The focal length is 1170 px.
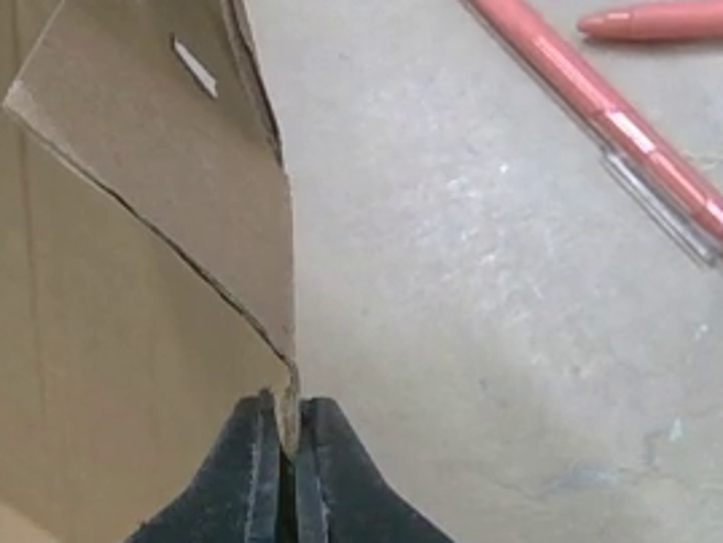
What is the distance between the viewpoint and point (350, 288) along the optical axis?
0.353 metres

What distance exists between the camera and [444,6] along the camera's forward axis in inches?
14.71

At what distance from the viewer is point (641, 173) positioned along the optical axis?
0.334m

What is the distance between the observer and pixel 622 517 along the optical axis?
30.8 centimetres

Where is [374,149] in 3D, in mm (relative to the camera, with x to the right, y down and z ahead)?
(4, -39, 365)

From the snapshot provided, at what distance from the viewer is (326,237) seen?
0.361 meters

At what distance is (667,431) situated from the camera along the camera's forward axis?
311 mm

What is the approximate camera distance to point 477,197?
1.145 ft

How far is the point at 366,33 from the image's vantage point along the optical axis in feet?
1.245

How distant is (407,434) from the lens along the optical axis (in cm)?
33.4
